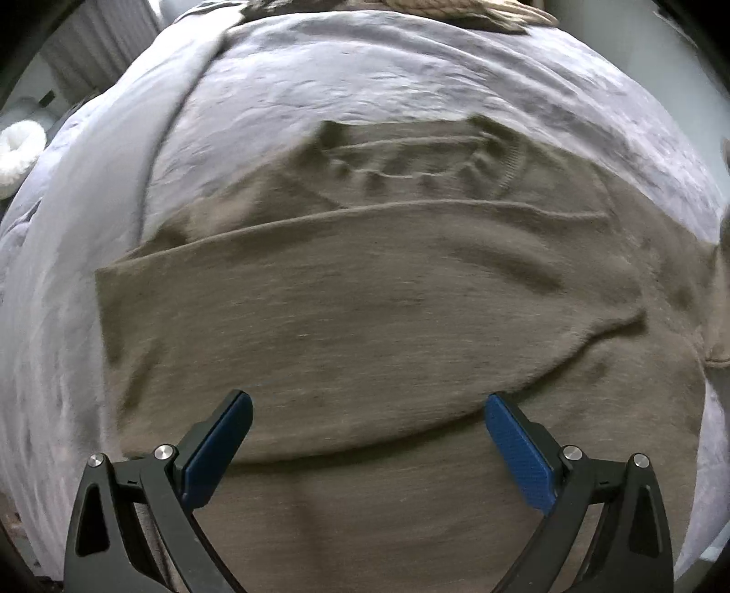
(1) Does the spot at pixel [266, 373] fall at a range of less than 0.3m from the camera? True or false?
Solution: true
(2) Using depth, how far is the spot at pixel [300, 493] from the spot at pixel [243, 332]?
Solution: roughly 0.087m
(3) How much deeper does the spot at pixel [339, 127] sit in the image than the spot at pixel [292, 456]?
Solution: roughly 0.058m
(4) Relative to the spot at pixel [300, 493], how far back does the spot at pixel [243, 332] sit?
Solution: roughly 0.031m
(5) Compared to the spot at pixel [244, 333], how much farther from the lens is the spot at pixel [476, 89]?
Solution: roughly 0.046m
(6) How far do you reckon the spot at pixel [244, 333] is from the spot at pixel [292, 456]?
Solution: roughly 0.068m
